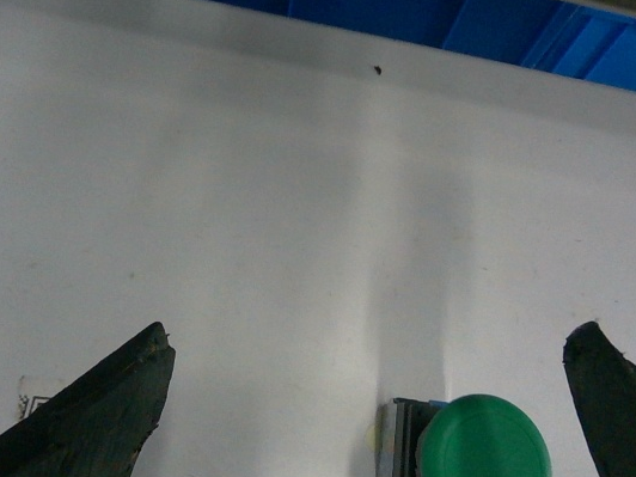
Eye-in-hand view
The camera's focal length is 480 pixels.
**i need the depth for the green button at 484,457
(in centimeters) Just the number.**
13.1

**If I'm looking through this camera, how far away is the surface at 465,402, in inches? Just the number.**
5.4

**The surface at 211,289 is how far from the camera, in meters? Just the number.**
0.218

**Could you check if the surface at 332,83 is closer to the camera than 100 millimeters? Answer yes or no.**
no

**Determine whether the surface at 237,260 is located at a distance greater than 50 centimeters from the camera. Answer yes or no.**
no

